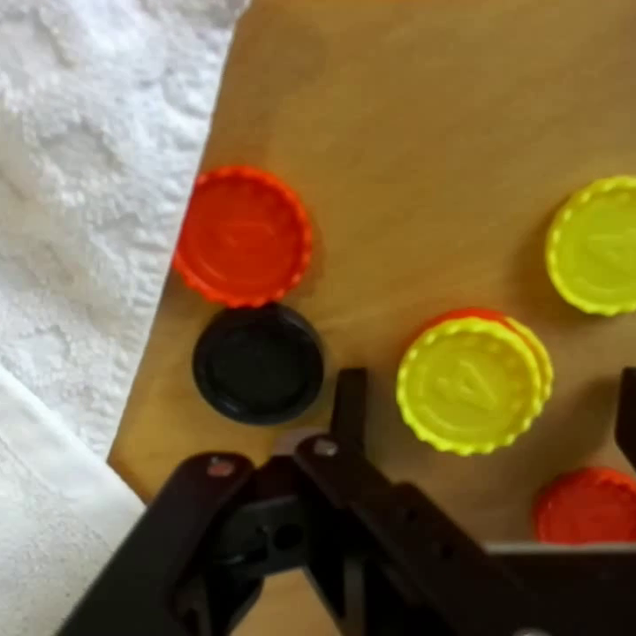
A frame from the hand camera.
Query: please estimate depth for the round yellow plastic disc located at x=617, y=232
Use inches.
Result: 5.8in
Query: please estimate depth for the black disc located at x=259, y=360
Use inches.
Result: 6.1in
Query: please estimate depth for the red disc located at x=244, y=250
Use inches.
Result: 5.7in
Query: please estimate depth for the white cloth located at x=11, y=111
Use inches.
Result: 4.4in
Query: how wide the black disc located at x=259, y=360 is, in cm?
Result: 3.1cm
